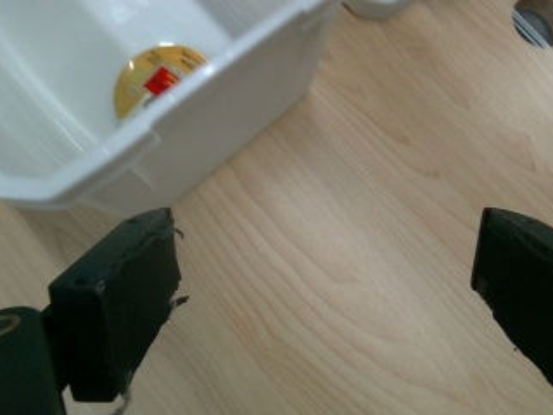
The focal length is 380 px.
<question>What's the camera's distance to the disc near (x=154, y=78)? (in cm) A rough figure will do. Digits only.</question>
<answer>24</answer>
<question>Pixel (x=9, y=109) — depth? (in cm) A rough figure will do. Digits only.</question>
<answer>26</answer>
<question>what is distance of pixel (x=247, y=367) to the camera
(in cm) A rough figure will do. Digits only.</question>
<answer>24</answer>
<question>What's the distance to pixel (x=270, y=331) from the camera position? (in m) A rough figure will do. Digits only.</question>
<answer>0.24</answer>
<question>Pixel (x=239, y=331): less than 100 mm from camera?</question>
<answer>no</answer>
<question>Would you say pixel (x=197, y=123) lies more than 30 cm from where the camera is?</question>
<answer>no</answer>
